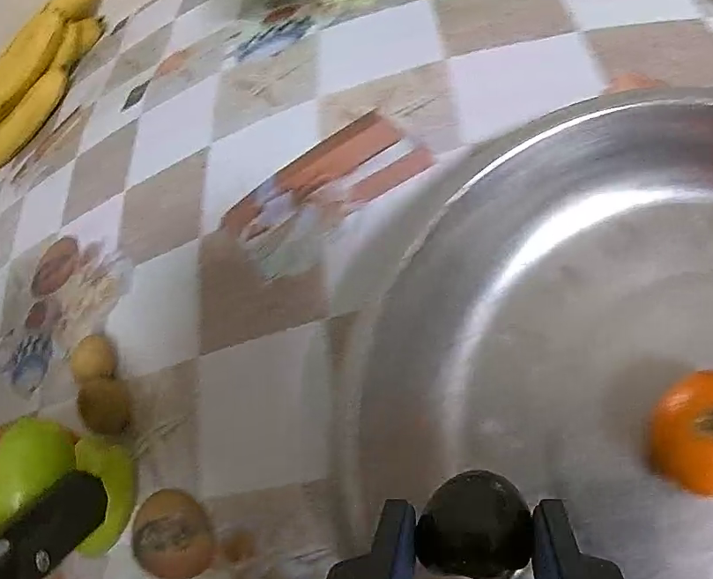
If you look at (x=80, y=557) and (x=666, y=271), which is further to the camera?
(x=80, y=557)

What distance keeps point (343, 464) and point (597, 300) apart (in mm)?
101

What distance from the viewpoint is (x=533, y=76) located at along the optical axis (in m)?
0.22

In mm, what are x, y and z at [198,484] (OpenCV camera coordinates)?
(-69, 78, 211)

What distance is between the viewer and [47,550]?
116 mm

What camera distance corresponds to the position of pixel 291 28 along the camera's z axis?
312mm

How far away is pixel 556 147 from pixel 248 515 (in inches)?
7.00

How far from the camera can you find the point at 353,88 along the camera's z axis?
0.26 metres

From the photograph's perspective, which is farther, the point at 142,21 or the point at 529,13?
the point at 142,21

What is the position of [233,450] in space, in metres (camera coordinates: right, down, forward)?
(-0.052, 0.063, 0.210)

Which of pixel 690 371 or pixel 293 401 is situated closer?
pixel 690 371

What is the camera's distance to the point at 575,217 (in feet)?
0.60

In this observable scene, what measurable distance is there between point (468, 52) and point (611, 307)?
14.9 centimetres

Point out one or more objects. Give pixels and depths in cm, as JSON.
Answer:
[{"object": "dark round fruit", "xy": [475, 537], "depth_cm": 10.4}, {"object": "silver tray", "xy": [559, 231], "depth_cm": 18.4}]

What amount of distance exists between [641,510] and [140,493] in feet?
0.69

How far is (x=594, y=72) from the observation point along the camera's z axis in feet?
0.70

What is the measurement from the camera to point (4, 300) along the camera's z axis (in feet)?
1.12

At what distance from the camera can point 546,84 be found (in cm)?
22.0
